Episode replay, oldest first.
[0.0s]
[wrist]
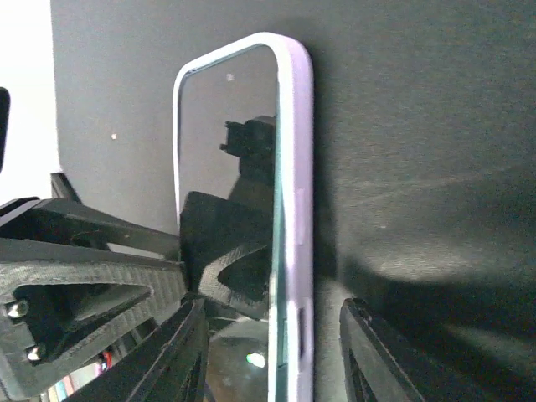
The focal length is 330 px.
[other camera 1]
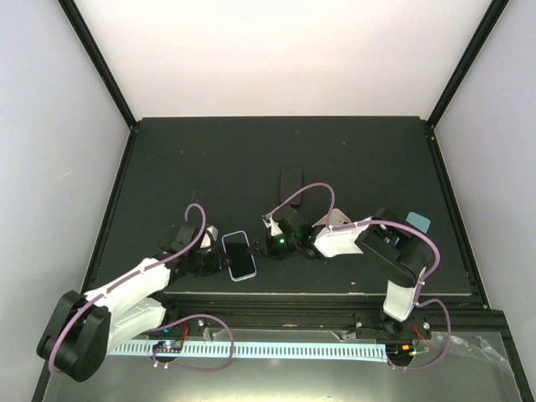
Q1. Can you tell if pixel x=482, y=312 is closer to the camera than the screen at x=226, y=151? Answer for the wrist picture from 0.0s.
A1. Yes.

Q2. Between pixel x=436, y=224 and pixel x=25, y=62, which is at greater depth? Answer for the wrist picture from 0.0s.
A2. Pixel x=25, y=62.

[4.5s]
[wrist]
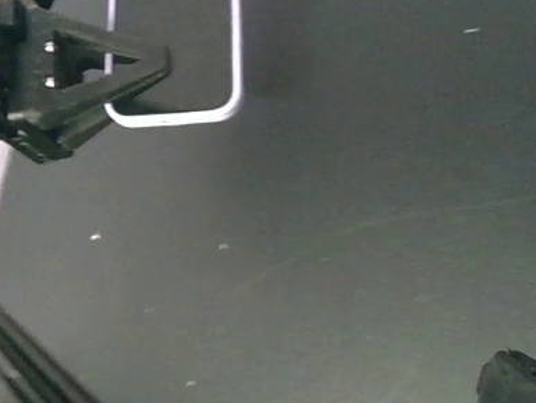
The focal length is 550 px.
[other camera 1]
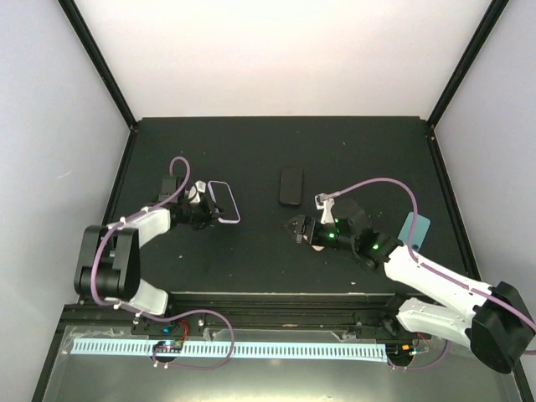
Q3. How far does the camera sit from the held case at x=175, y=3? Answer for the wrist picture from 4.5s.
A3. Roughly 30.1 centimetres.

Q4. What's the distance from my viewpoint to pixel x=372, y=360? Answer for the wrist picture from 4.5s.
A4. Roughly 25.2 centimetres.

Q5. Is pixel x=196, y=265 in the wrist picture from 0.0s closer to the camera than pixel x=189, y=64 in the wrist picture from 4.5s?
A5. Yes.

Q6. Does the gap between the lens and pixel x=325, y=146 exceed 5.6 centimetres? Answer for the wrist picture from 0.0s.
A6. Yes.

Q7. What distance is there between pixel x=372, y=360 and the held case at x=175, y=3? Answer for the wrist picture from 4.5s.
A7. Roughly 21.3 centimetres.

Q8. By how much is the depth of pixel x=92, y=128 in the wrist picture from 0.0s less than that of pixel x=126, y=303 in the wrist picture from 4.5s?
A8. 9.0 centimetres.

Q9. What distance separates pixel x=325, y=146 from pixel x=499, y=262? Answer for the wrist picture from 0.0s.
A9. Roughly 5.3 centimetres.

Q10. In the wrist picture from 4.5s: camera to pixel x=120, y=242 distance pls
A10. Roughly 41.6 centimetres.

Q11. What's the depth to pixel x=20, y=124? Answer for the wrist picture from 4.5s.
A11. Roughly 27.8 centimetres.

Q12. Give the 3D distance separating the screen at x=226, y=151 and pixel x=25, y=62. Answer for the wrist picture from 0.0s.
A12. Roughly 48.9 centimetres.

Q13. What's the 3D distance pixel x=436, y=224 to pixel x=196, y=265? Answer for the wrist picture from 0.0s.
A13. Roughly 10.7 centimetres.

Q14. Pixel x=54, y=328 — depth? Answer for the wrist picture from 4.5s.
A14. Roughly 46.6 centimetres.

